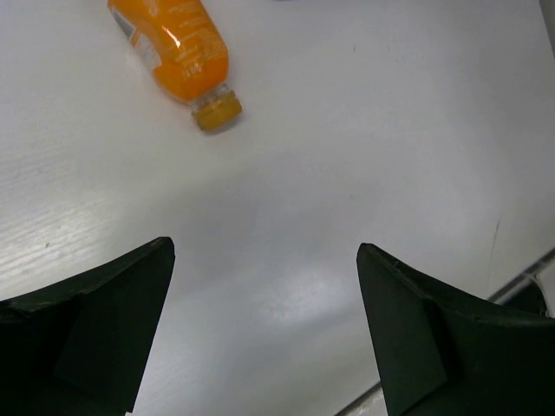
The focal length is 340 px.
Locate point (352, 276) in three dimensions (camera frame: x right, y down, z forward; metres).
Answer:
(0.077, 0.068, 0.352)

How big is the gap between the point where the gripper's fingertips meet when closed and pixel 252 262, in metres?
0.165

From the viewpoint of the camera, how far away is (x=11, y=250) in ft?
0.793

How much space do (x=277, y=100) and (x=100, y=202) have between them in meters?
0.181

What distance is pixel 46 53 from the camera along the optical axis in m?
0.254

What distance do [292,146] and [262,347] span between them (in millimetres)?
192

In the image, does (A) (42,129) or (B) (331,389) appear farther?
(B) (331,389)

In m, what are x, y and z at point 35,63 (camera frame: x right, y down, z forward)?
(-0.180, -0.110, 0.251)

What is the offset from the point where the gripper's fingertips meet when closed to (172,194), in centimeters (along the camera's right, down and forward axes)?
(-8.2, -3.1, 13.7)

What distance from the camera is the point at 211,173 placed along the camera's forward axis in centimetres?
30.0

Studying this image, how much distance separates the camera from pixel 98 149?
266mm

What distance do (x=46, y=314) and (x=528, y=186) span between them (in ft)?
1.854

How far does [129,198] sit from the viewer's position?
0.273 meters

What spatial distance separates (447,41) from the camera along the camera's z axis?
1.374 feet

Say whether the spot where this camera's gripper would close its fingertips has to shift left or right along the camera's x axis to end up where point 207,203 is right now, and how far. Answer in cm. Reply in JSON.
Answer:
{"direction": "left", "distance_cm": 5.5}

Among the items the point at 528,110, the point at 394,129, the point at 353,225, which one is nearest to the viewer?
the point at 353,225

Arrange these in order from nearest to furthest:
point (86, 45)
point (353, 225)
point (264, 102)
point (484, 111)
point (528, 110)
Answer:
point (86, 45) < point (264, 102) < point (353, 225) < point (484, 111) < point (528, 110)

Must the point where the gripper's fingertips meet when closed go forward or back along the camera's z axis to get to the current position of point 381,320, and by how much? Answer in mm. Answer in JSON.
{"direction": "back", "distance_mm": 36}

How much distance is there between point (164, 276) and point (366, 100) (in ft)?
1.005

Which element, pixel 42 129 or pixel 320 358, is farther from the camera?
pixel 320 358

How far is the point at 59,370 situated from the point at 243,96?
27.8cm

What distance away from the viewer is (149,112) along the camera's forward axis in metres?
0.281

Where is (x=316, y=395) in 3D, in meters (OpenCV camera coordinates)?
(0.038, 0.180, 0.331)

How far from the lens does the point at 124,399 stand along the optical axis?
106 mm

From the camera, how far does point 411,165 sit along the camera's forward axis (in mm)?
388

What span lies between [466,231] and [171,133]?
36.2 centimetres

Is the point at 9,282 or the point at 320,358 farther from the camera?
the point at 320,358
